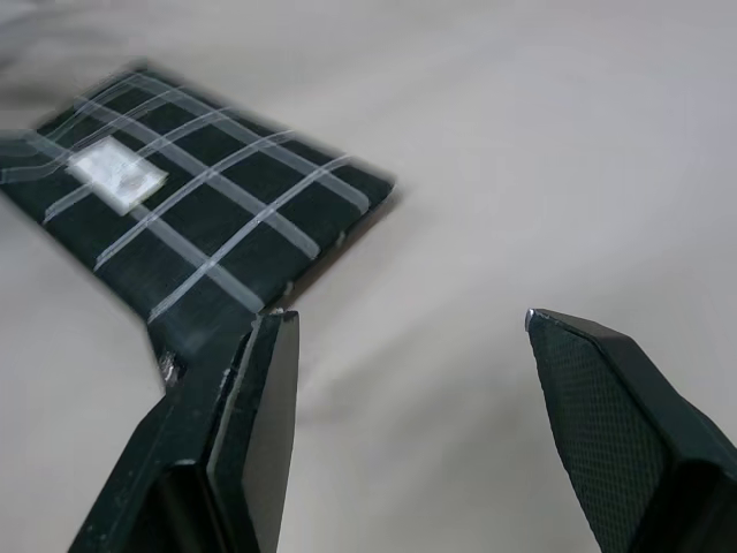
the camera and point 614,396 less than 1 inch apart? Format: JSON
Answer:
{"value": false}
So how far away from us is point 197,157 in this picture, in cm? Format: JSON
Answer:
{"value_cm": 25.2}
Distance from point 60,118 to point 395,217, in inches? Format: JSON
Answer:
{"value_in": 9.3}
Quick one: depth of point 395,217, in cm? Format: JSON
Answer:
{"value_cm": 23.7}
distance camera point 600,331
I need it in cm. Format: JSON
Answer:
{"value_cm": 8.0}
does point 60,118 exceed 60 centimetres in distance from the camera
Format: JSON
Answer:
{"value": false}
